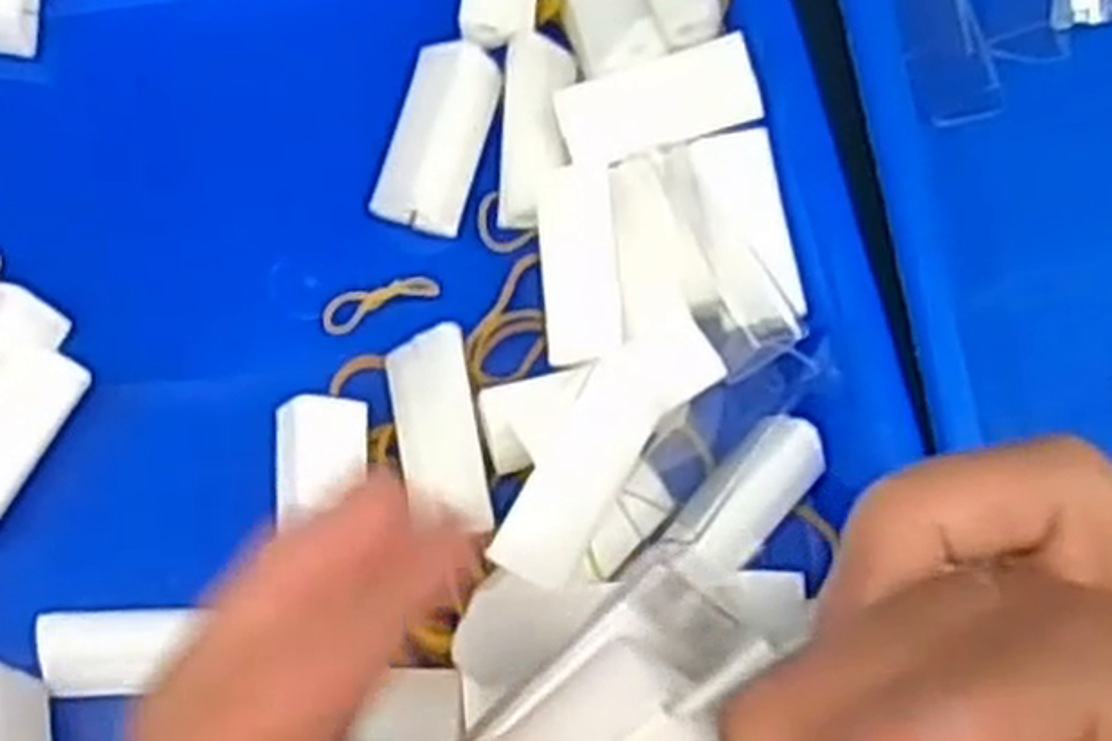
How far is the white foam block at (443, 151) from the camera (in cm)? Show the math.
Edge pixels: (472, 43), (409, 228)
Physical size ≈ 4.8 cm
Size in pixels = √((472 - 409)² + (228 - 43)²) = 195 px
Focal length ≈ 1400 px
Depth = focal length · physical size / size in pixels = 1400 · 4.8 / 195 = 34.5 cm
